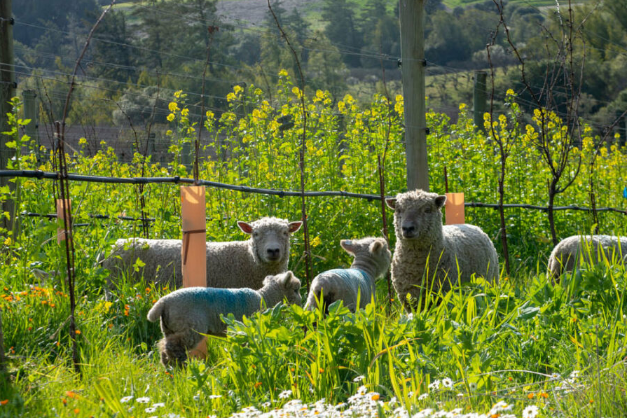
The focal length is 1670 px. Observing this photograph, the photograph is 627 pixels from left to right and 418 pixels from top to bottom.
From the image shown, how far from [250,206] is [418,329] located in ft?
26.6

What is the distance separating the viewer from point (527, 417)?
6.53 meters

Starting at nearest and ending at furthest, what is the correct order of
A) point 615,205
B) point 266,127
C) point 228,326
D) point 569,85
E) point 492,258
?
point 228,326, point 569,85, point 492,258, point 266,127, point 615,205

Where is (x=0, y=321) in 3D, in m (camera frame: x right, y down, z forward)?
(-1.64, 0.59, 8.74)

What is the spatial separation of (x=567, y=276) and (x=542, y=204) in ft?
39.0

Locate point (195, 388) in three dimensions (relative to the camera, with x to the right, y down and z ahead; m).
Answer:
(-0.63, 0.95, 8.84)

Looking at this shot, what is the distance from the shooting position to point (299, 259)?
16193 mm

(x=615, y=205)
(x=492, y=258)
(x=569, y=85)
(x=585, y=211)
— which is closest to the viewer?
(x=569, y=85)

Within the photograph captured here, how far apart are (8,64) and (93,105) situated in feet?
157

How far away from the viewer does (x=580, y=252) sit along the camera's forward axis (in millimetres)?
11702

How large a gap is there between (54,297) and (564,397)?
4848mm

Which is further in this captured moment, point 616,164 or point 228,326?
point 616,164

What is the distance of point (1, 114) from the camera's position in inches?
733

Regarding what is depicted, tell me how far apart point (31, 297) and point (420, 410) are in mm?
4544

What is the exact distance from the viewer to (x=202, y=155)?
22.3 m

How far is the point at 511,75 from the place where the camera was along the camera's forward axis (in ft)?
247

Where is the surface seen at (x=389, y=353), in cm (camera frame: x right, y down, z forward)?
(39, 74, 849)

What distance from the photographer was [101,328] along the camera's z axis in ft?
36.7

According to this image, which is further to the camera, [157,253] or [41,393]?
[157,253]

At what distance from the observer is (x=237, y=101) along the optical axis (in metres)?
20.6

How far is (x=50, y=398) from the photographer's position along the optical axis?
26.8ft

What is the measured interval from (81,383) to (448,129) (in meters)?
15.5
